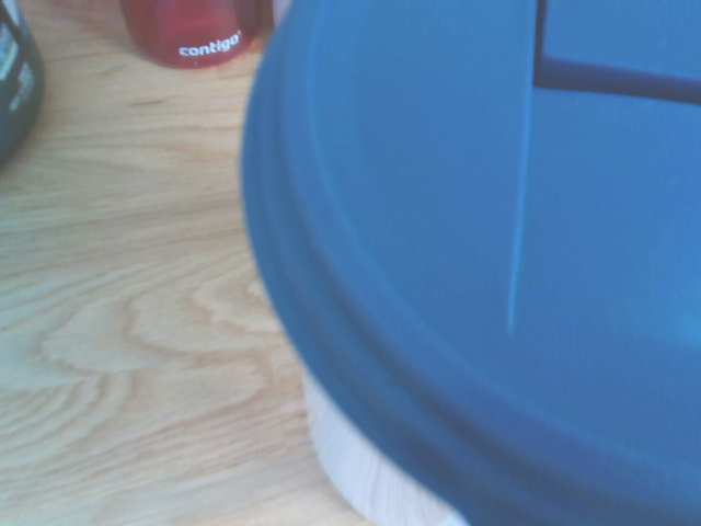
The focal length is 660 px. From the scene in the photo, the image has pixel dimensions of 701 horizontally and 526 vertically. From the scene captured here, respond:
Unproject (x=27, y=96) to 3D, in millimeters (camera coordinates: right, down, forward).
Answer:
(-158, -82, 329)

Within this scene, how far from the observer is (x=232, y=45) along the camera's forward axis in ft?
1.21

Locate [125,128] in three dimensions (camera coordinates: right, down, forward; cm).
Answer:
(-12.0, -7.2, 35.6)

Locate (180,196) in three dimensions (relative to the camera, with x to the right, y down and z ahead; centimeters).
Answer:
(-8.7, -3.5, 34.0)

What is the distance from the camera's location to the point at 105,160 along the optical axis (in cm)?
34.6

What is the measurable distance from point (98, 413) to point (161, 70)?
191 millimetres

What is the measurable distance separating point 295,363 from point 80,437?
0.10m

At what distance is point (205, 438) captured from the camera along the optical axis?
29.0 cm

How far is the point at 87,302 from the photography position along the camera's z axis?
313 millimetres

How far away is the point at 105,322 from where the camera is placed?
31.0 cm

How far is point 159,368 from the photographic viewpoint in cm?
30.2

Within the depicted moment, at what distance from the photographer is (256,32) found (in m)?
0.38

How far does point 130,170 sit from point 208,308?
0.09 m

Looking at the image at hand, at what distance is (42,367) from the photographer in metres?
0.30

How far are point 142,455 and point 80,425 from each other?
0.03 m

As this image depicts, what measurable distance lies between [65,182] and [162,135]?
5.5cm

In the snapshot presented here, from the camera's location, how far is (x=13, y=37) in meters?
0.31

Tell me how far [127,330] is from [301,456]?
0.326 ft
